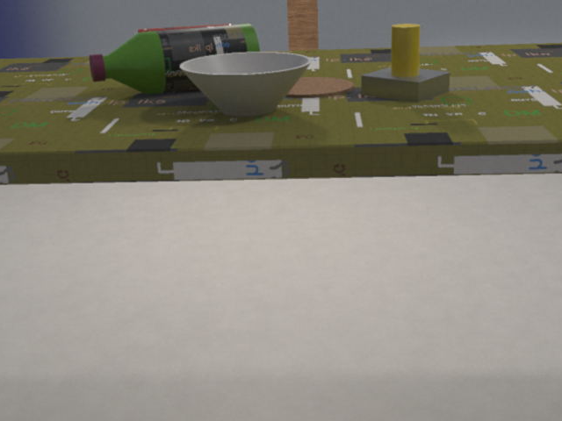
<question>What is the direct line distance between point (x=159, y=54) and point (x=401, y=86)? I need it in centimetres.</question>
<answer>26.7 cm</answer>
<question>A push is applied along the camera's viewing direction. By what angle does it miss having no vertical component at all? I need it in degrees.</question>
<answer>20 deg</answer>
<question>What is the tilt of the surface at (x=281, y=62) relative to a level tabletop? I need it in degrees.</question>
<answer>53 deg</answer>
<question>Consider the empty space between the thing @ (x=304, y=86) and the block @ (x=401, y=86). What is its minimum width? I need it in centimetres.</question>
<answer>2.0 cm</answer>
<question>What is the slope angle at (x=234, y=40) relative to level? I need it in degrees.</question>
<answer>53 deg</answer>
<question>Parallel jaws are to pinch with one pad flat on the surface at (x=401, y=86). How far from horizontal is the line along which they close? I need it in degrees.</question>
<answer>0 deg</answer>
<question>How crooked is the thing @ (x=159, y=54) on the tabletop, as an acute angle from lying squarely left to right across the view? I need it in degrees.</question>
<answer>20 deg</answer>
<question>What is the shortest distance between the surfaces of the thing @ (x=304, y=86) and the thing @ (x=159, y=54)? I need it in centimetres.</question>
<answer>1.4 cm</answer>
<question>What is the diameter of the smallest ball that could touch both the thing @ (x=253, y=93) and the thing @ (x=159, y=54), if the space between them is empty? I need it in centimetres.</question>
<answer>3.8 cm</answer>
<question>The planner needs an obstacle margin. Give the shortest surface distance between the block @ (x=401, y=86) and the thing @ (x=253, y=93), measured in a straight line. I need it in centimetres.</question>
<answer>7.2 cm</answer>
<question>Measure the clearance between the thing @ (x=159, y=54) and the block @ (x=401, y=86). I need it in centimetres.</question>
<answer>12.6 cm</answer>
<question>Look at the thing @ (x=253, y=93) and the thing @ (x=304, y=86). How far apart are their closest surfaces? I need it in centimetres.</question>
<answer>2.8 cm</answer>
